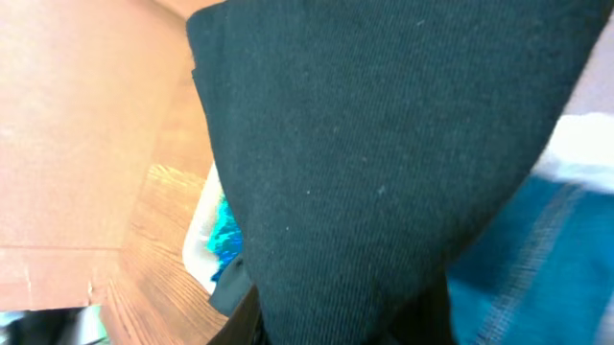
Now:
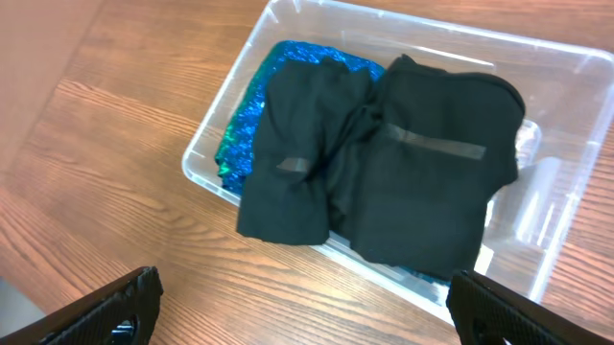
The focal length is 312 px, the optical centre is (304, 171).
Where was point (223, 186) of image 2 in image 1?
[217, 278]
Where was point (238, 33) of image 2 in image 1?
hidden
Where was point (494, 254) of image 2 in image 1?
out of view
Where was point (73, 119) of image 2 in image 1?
[155, 198]
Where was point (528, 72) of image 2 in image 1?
out of view
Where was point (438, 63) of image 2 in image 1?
hidden
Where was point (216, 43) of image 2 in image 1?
hidden
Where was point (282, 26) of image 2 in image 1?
hidden
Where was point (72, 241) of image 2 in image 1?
[152, 316]
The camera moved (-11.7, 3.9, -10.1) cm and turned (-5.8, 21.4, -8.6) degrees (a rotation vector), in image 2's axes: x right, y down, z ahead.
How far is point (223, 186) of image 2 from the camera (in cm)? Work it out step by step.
In image 1: (217, 278)
Lens distortion: small
With the camera's turn undone = (217, 278) rotated by (5.8, -21.4, 8.6) degrees = (58, 236)
Shift in x = 58 − 223 = -165 px
Pixels from centre = 58 − 304 = -246 px
Depth = (focal length × move right − pixels from centre × move ahead) / shift = (312 × (-11.7) − (-246) × (-10.1)) / (-165) = (-3650.4 − 2484.6) / (-165) = -6135 / (-165) = 37.2 cm
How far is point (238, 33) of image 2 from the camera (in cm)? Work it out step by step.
In image 1: hidden, so can't triangulate
Depth ≈ 60.7 cm
